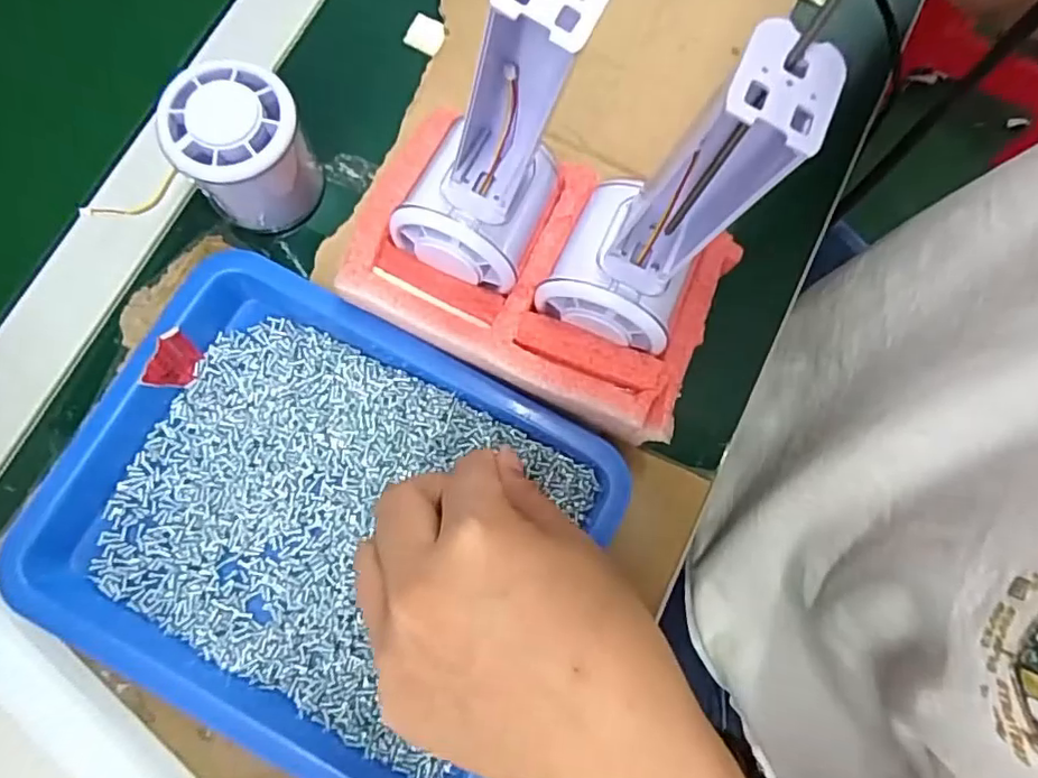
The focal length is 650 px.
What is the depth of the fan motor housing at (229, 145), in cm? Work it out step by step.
Opposite edges: (239, 61), (239, 226)
Real size: about 7.7 cm
Size in pixels = 226 - 61 = 165 px
Depth = focal length * real size / size in pixels = 650 * 7.7 / 165 = 30.3 cm
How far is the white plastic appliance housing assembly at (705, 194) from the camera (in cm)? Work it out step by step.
Opposite edges: (836, 0), (581, 329)
Real size: about 13.9 cm
Size in pixels = sqrt((836 - 581)^2 + (329 - 0)^2) = 416 px
Depth = focal length * real size / size in pixels = 650 * 13.9 / 416 = 21.7 cm
